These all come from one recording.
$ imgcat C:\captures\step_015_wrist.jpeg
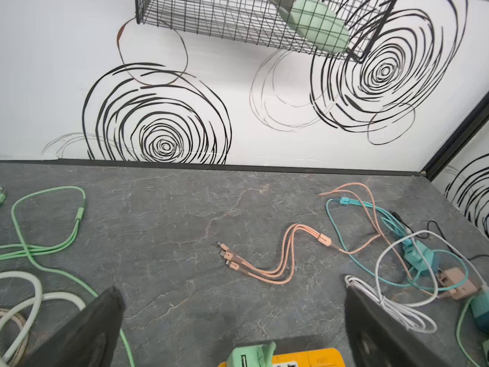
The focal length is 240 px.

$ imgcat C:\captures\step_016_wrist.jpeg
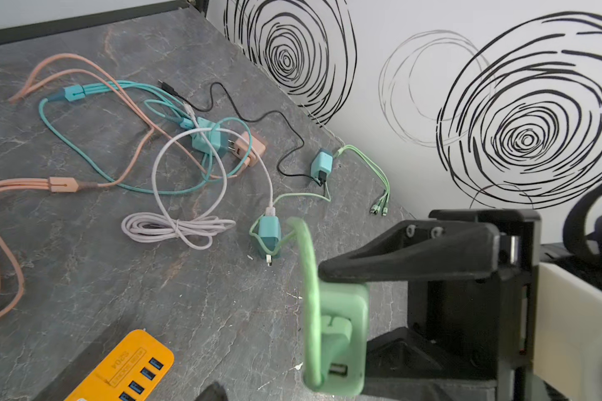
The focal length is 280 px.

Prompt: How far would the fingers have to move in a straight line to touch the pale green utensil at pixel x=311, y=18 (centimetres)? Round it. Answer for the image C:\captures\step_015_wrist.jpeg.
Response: About 26 cm

